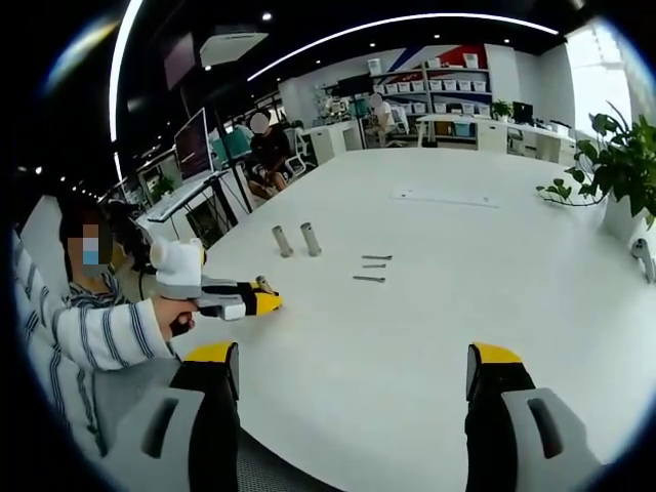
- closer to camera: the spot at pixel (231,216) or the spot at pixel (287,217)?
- The spot at pixel (287,217) is the nearer one.
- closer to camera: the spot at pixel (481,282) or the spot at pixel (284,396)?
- The spot at pixel (284,396) is the nearer one.
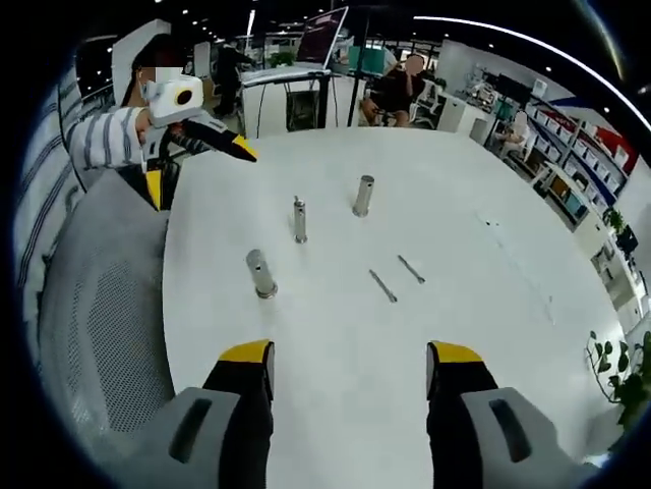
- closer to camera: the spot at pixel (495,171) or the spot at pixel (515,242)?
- The spot at pixel (515,242) is the nearer one.
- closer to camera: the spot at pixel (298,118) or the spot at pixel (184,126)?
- The spot at pixel (184,126) is the nearer one.
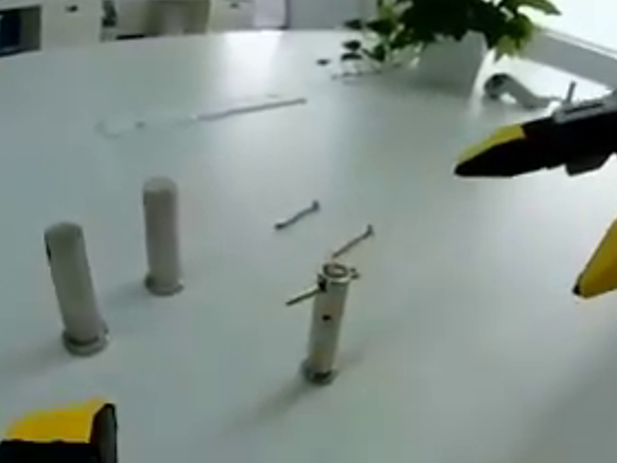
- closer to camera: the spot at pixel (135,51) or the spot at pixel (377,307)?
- The spot at pixel (377,307) is the nearer one.
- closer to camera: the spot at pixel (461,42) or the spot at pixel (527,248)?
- The spot at pixel (527,248) is the nearer one.
